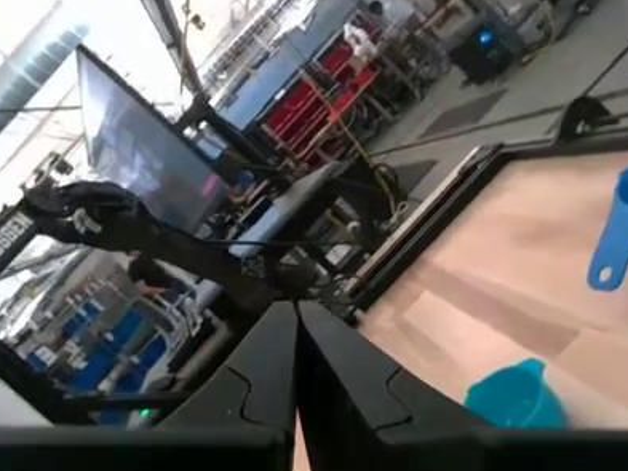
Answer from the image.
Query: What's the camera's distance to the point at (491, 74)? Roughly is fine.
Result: 4.5 m
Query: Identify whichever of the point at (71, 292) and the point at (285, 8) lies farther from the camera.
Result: the point at (285, 8)
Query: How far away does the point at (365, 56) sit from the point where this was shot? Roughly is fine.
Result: 5.0 m
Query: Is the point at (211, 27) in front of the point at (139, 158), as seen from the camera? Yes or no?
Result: no
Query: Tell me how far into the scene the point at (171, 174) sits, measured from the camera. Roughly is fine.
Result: 1.1 m
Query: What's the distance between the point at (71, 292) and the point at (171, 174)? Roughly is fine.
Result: 3.2 m
